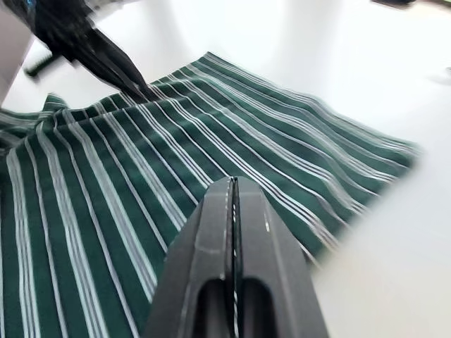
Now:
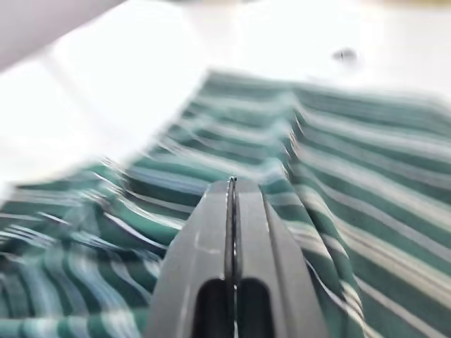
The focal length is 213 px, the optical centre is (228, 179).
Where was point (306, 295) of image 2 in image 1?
on the gripper
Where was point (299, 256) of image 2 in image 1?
on the gripper
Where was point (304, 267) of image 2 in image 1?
on the gripper
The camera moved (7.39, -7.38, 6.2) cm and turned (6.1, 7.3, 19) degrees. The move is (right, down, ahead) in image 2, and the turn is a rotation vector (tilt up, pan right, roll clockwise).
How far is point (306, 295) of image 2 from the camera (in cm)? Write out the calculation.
Same point in image 1: it moves with the camera, so can't triangulate
Estimated depth ≈ 5.4 cm
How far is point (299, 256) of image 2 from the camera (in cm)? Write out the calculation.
Same point in image 1: it moves with the camera, so can't triangulate
Estimated depth ≈ 6.0 cm
